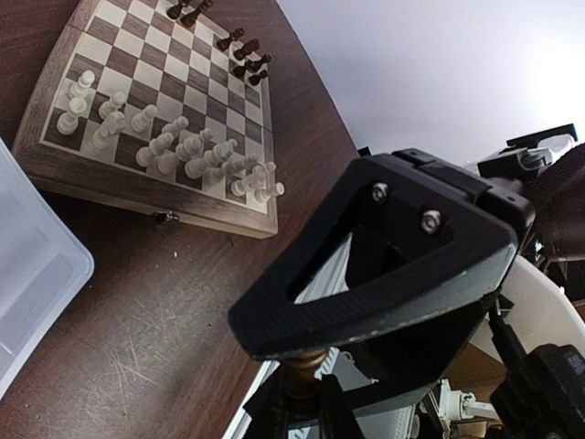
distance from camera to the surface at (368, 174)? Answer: 10.2 cm
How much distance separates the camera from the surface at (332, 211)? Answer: 9.5 cm
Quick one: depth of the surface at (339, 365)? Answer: 44.2 cm
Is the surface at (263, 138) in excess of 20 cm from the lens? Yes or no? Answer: yes
